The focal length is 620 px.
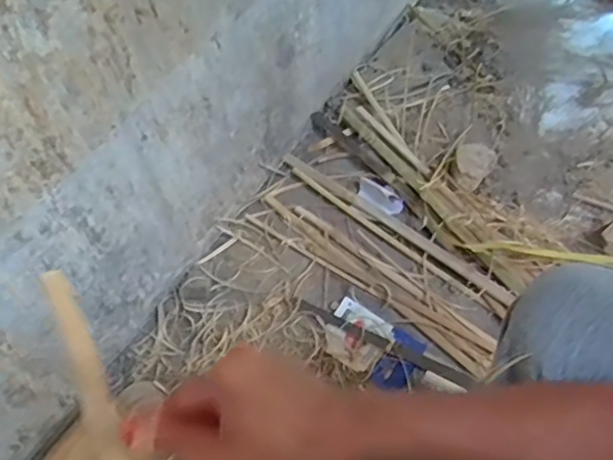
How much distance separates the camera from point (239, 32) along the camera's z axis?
91.1cm

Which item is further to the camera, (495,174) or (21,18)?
(495,174)

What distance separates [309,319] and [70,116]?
44.2 centimetres

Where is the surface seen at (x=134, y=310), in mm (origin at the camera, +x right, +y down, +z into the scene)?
(-261, 123, 953)

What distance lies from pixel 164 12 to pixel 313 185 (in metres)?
0.430

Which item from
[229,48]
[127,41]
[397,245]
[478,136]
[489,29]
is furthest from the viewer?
[489,29]

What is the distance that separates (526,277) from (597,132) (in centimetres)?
37.8

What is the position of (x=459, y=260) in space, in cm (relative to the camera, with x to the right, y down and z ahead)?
(23.8, 4.8, 95.1)

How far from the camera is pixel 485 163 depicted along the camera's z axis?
3.410 feet

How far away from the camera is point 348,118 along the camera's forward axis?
3.807 feet

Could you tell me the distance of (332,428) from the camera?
1.273 feet

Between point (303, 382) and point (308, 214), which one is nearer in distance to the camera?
point (303, 382)

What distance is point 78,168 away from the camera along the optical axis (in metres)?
0.761

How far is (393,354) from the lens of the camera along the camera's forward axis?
89.2 centimetres

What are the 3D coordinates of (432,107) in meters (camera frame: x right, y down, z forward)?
(0.250, -0.243, 1.208)

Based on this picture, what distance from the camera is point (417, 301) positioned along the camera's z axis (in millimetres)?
940

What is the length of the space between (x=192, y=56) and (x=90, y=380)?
53.6cm

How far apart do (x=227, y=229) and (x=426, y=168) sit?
36.2 centimetres

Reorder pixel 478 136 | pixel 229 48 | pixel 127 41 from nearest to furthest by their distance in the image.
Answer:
1. pixel 127 41
2. pixel 229 48
3. pixel 478 136

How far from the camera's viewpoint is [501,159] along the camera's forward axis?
3.571ft

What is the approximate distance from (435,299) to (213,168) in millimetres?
403

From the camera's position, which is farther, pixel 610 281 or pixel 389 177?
pixel 389 177

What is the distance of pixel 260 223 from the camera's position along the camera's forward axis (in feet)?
3.518
